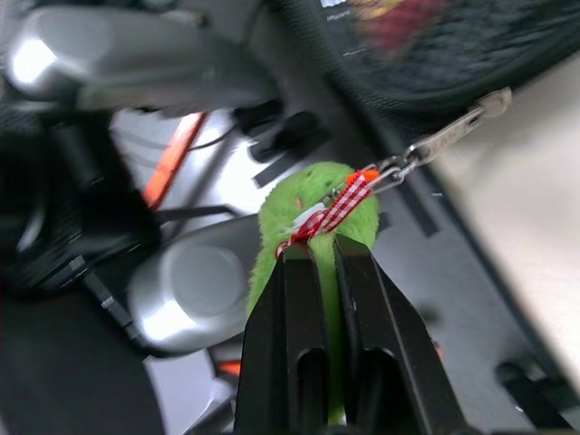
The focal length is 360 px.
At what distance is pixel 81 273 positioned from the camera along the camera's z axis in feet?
0.830

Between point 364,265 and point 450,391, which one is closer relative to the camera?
point 450,391

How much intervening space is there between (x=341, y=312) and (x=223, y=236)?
23.5 cm

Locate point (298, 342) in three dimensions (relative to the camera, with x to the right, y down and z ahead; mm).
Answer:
(2, 22, 62)

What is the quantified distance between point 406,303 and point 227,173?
3.036 feet

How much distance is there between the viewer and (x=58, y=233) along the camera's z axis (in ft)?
0.797

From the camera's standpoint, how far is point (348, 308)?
0.226ft

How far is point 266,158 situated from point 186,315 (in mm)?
666

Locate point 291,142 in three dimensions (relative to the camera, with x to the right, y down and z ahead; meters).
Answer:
(0.014, -0.177, 0.852)

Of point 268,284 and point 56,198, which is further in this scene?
point 56,198

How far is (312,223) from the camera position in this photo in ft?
0.315

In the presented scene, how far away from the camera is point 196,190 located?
1.008 meters

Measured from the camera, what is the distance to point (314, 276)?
2.90 inches

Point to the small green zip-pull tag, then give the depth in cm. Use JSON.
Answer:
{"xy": [299, 203], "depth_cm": 10.0}

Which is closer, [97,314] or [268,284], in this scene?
[268,284]

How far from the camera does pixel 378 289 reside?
7.2 cm

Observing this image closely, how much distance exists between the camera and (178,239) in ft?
0.944
